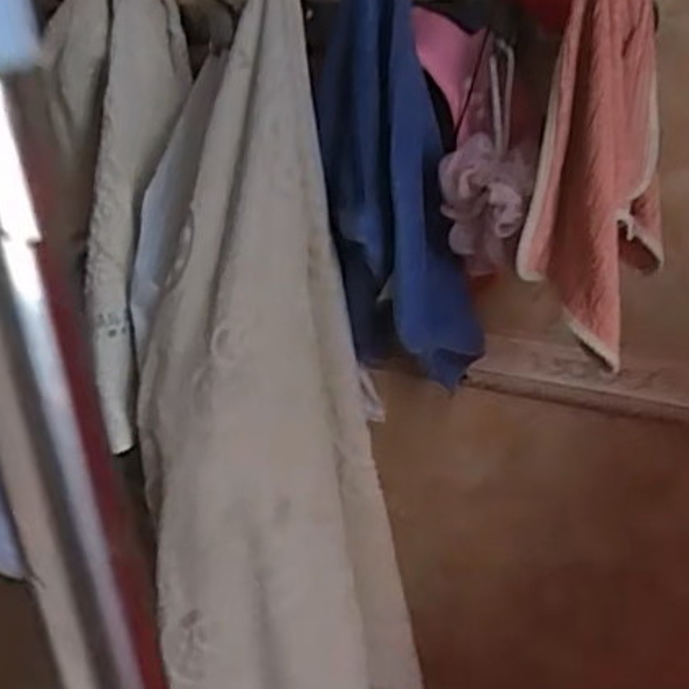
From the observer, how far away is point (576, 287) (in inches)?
27.20

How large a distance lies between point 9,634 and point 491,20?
1.423 meters

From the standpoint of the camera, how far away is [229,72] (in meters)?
0.798

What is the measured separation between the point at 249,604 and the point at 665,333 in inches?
17.87

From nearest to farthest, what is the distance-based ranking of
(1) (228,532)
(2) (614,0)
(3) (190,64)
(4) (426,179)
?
1. (2) (614,0)
2. (4) (426,179)
3. (1) (228,532)
4. (3) (190,64)

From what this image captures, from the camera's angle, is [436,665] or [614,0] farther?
[436,665]

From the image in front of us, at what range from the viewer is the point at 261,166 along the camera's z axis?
0.780 metres

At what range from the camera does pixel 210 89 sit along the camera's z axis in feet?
2.745

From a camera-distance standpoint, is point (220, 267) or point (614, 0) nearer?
point (614, 0)

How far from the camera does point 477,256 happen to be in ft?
2.462

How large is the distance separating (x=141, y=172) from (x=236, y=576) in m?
0.383

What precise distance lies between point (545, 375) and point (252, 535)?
30.7 centimetres

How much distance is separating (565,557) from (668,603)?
112 mm

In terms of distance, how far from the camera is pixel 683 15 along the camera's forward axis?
2.217ft

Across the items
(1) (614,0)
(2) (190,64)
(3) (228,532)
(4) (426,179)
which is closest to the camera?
(1) (614,0)

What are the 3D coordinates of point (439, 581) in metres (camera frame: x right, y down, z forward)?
(0.108, 0.268, 1.048)

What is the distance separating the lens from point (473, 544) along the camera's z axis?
39.74 inches

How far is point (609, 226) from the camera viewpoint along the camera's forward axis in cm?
67.5

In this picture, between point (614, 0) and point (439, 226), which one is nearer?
point (614, 0)

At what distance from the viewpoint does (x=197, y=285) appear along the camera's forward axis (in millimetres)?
804

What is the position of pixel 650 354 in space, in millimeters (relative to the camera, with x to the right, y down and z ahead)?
(276, 9, 821)

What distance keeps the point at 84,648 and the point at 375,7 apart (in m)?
0.658

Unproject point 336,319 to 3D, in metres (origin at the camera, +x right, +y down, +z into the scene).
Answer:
(-0.008, -0.023, 0.876)
